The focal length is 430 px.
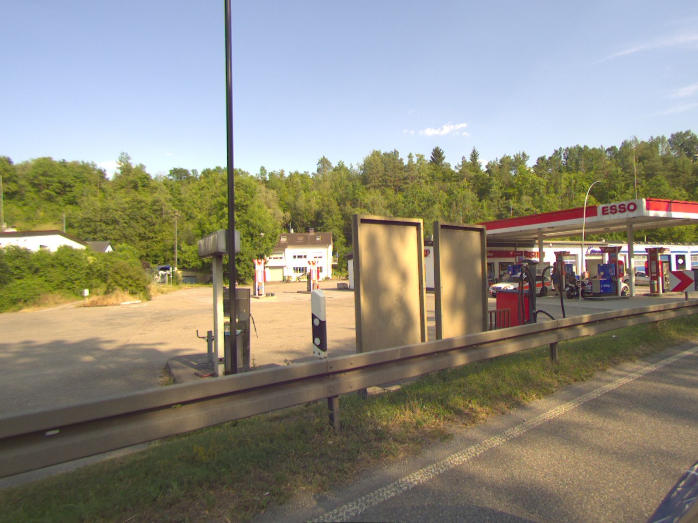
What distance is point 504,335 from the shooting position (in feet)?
40.5

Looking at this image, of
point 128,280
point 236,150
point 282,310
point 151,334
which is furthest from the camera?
point 128,280

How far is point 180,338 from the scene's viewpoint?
12.9 m

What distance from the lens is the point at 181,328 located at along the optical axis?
15177 millimetres

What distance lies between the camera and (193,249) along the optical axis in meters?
66.4

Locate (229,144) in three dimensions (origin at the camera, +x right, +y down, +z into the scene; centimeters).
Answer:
(-123, -116, 447)

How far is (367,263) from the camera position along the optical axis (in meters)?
5.33

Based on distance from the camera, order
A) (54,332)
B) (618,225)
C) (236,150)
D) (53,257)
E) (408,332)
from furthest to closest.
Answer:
(53,257)
(618,225)
(54,332)
(408,332)
(236,150)

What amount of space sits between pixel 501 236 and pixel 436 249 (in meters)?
34.0

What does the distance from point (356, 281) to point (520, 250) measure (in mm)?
30708

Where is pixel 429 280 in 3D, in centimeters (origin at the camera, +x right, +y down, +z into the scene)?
(109, 25, 589)

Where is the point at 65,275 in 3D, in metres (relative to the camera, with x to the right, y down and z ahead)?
(-25.87, 1.22, 39.87)

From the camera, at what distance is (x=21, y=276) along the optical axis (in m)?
39.2

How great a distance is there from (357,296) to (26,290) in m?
41.5

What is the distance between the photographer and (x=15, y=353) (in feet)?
36.1

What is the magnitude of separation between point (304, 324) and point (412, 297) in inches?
415

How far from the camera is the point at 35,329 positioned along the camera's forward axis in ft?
52.1

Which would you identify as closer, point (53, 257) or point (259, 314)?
point (259, 314)

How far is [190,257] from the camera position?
213 feet

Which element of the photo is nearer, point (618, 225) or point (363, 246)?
point (363, 246)

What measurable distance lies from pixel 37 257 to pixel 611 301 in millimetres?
46999

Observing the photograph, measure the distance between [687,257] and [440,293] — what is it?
68708mm

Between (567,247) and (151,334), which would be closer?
(151,334)
